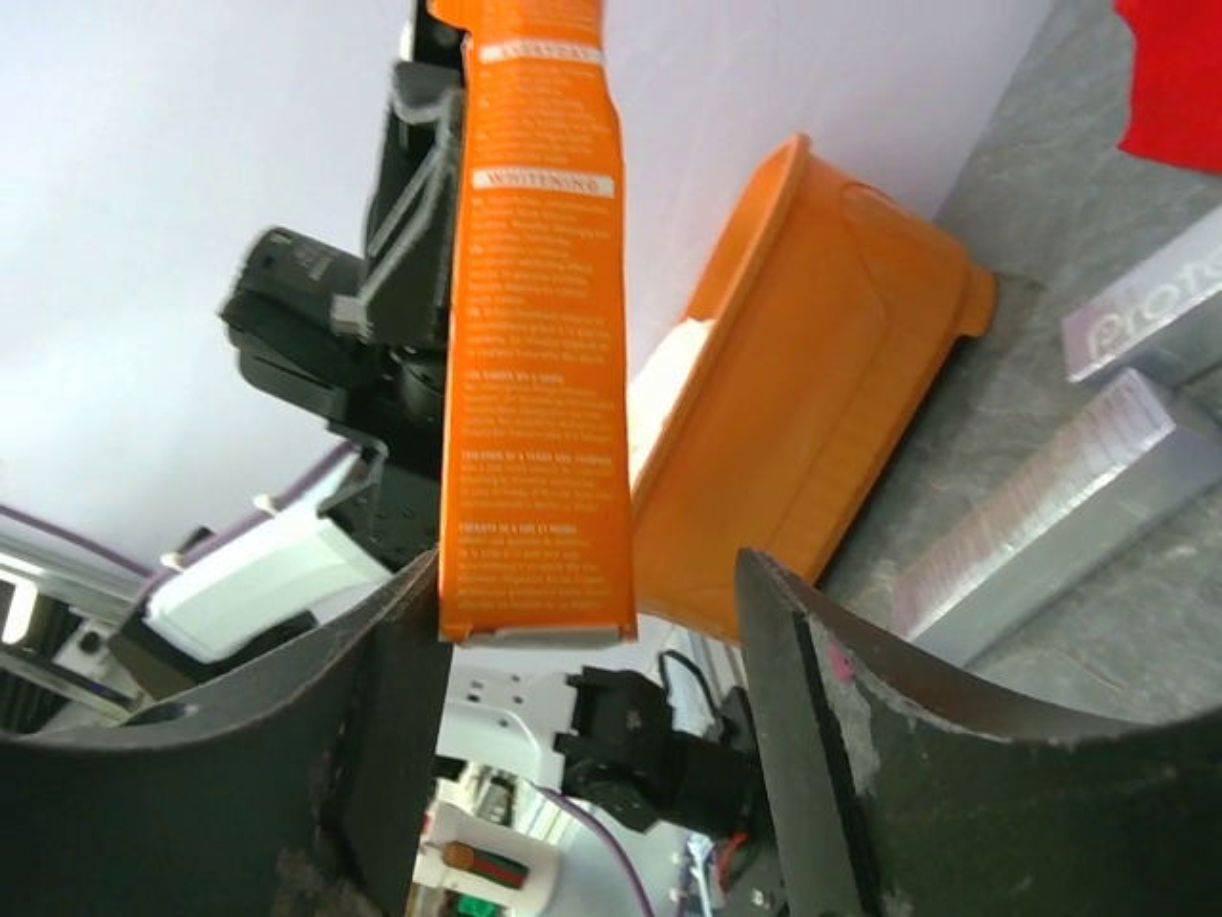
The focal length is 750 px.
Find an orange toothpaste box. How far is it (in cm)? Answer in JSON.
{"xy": [537, 501], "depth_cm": 12.7}
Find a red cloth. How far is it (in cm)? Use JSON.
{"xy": [1177, 67], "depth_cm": 38.7}
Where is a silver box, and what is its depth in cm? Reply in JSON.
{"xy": [1138, 453], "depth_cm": 30.0}
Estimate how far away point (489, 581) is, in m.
0.122
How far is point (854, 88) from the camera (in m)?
0.686
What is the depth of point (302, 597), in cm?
41.5
